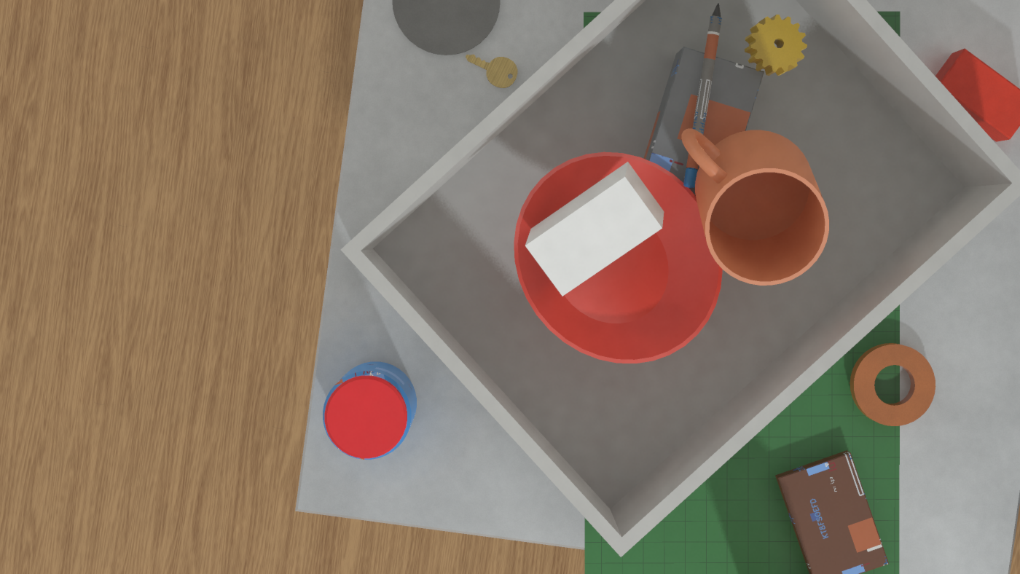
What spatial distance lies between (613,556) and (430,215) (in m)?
0.31

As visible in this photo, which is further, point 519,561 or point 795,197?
point 519,561

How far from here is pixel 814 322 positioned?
1.83 meters

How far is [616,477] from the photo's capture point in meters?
1.83

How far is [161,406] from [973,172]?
1028mm

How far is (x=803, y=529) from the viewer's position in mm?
1817

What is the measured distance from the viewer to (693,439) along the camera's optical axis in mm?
1805

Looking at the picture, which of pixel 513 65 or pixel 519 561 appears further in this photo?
pixel 519 561

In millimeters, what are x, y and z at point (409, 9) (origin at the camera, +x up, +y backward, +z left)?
(219, -1821, 80)

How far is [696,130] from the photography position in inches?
66.20

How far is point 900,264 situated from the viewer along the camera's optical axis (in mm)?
1745

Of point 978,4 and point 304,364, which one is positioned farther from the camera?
point 304,364

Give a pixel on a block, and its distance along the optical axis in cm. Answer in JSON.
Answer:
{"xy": [595, 229], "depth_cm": 164.7}

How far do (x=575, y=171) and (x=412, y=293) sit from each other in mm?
177

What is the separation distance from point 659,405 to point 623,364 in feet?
0.14

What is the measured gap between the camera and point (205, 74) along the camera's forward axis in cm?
244.5

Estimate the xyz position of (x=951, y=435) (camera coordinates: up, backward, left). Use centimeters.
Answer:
(-11.8, -183.7, -35.1)

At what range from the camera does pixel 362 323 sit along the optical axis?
1831 millimetres

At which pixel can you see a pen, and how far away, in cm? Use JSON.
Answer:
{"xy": [704, 89], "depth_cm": 174.2}
